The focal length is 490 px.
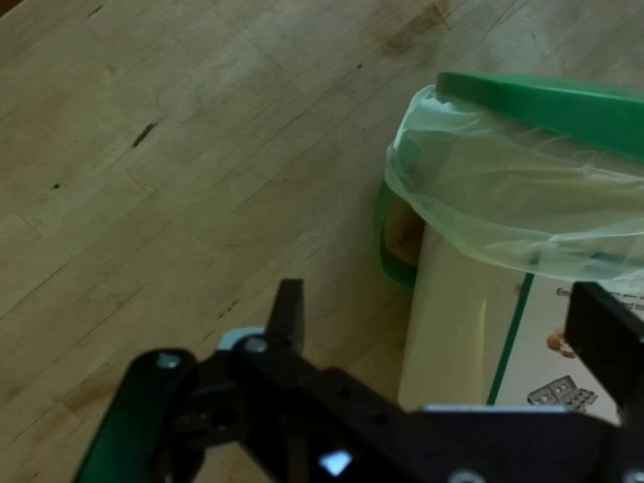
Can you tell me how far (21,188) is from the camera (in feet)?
1.100

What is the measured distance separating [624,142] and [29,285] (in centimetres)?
36.6

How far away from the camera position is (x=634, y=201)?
0.706ft

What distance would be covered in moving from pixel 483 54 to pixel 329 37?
12.9 cm

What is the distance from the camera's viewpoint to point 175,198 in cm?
35.9

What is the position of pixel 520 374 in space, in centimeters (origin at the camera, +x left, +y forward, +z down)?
(-10.5, 25.6, 7.0)

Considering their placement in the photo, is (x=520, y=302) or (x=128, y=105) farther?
(x=128, y=105)

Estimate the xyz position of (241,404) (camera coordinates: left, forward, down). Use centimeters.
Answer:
(1.9, 11.5, 3.8)

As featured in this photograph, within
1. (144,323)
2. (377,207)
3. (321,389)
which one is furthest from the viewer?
(377,207)

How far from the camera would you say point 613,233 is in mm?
222

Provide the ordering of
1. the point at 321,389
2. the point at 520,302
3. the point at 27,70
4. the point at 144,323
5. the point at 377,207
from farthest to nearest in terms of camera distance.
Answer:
the point at 377,207 > the point at 144,323 > the point at 27,70 > the point at 520,302 > the point at 321,389

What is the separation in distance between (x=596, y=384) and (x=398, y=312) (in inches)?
7.21

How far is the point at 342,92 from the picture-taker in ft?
1.227

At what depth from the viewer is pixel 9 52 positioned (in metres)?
0.320

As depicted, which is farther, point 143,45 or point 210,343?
point 210,343

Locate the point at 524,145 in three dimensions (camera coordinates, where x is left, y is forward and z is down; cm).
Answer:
(-9.0, 21.5, -4.3)

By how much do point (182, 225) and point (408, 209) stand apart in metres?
0.178

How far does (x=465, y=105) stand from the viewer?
23.9 cm

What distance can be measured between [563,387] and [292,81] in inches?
10.58

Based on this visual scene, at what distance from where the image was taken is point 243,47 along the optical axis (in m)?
0.352

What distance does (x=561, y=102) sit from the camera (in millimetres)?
207

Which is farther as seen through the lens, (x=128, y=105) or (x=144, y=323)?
(x=144, y=323)

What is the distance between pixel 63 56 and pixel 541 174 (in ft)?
0.991
